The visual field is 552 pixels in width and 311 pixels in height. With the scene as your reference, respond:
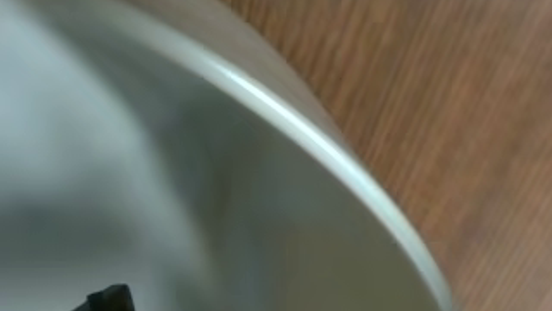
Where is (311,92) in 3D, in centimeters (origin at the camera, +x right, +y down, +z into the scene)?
(0.8, -1.4, 12.1)

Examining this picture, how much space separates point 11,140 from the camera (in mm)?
125

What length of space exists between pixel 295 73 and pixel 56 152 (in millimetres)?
55

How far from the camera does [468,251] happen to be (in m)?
0.15

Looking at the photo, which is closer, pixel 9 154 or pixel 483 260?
pixel 9 154

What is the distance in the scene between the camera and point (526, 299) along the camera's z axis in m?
0.17

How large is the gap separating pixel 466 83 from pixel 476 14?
0.02 metres

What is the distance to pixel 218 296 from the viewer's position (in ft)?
0.49

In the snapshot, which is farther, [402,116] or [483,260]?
[483,260]

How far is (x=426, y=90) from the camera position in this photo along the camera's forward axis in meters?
0.12

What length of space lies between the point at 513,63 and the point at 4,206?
0.12 metres

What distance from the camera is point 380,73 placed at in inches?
4.76

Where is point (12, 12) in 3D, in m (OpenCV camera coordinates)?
(-0.049, -0.027, 0.109)

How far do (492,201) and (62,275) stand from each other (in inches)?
4.39

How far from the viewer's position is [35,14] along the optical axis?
109 mm

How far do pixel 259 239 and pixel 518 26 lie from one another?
7.6 centimetres

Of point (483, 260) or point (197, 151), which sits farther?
point (483, 260)

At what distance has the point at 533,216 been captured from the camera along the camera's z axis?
0.489ft

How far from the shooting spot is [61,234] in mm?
141

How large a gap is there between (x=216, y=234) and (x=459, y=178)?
62 mm

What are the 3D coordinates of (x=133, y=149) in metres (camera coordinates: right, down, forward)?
(-0.031, -0.002, 0.128)
